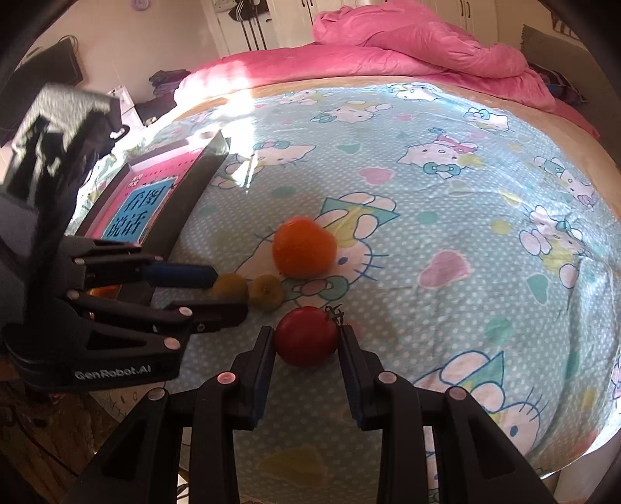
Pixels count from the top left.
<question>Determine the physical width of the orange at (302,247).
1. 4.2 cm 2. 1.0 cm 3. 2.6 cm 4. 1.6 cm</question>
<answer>1</answer>
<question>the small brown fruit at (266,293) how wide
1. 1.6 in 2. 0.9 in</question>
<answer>2</answer>
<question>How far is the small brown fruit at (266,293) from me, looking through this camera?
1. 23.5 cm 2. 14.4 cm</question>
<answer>2</answer>
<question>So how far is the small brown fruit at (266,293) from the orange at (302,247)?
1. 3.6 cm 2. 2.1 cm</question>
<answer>1</answer>
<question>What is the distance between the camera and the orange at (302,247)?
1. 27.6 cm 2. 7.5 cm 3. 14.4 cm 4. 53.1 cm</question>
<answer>3</answer>
